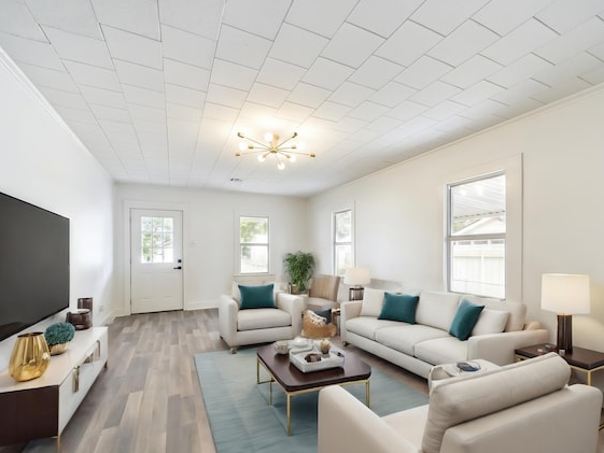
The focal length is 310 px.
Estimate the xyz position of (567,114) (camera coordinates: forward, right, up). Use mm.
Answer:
(2725, 2324, 974)

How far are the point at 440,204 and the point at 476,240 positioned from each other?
2.07ft

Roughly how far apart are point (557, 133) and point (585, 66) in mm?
697

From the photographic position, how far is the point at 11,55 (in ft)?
7.04

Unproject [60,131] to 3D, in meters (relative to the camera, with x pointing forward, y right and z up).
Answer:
(3.25, -2.42, 0.95)

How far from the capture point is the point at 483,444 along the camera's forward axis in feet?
3.36

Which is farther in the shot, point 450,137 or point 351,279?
point 351,279

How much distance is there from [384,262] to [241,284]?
7.32 feet

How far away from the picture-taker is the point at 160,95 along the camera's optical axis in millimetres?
2680

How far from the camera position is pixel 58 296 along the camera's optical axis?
291 centimetres

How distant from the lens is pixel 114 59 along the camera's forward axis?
219cm

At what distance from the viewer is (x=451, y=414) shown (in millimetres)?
1072

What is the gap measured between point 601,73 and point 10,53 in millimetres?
4120

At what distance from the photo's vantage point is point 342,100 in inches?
109

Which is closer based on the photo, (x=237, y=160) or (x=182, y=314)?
(x=237, y=160)

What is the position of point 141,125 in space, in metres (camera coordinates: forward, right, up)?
(3.33, -1.65, 1.04)

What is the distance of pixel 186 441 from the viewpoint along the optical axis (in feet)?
6.80

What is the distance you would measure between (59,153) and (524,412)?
4.13 metres

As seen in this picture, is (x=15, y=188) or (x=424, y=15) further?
(x=15, y=188)

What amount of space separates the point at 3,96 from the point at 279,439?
2958 millimetres

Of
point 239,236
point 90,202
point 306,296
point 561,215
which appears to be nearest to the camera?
point 561,215

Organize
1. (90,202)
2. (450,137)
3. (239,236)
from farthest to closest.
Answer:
(239,236) > (90,202) > (450,137)

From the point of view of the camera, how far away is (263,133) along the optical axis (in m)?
3.51
